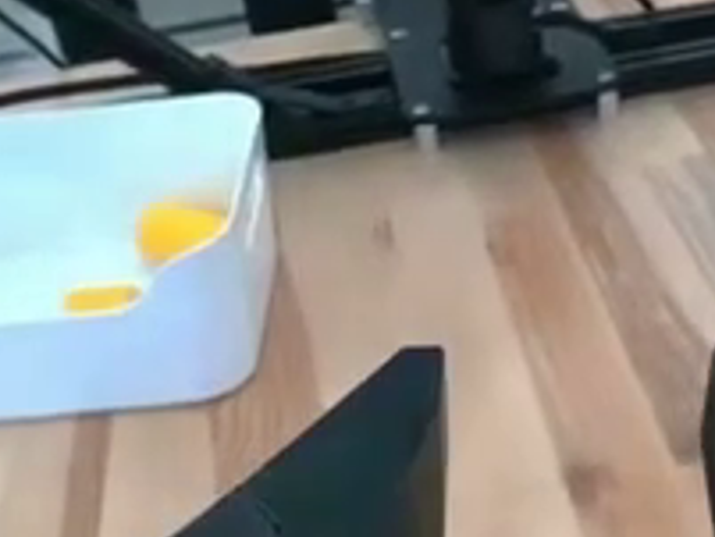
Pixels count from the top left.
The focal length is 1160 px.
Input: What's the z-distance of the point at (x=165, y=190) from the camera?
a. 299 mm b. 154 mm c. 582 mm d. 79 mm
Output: c
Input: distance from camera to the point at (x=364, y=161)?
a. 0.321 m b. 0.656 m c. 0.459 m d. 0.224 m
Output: b
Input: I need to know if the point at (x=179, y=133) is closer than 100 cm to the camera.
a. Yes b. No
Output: a
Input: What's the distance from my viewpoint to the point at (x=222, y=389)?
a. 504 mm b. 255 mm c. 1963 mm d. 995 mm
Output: a
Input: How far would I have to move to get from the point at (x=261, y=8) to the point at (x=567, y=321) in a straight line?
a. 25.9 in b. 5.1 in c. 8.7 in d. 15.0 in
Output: a
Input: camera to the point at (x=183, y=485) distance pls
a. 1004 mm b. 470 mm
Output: b
